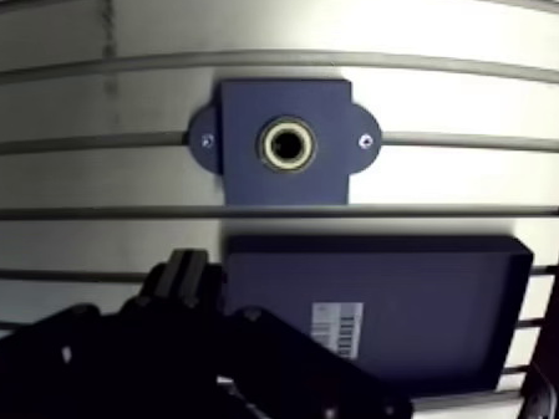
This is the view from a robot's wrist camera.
Tell me how far into the scene the shallow dark-blue tray at pixel [425, 286] sits, measured from the camera. A rough figure will do. Write numbers in words.
Answer:
thirty-three centimetres
I'm wondering how far the shallow dark-blue tray at pixel [425, 286] is from the white label at pixel [340, 326]. A rough figure will do. Write numbers in words.
Answer:
seven centimetres
Give the depth of the white label at pixel [340, 326] relative to the camera. A rough figure will do. Write numbers in words.
Answer:
thirty-four centimetres
Quick one: depth of the spot at pixel [527, 162]? A rough figure will do. Write numbers in words.
Answer:
thirty-one centimetres
So how far is the spot at pixel [357, 14] from the spot at pixel [527, 162]? A rough figure will do. Write numbers in words.
Answer:
sixteen centimetres
Camera-to-spot at pixel [395, 302] range? A rough figure will do. Write numbers in words.
Answer:
thirty-three centimetres
What distance is the spot at pixel [357, 14] from the camera at? A rough figure will do. Write numbers in words.
Answer:
twenty-seven centimetres
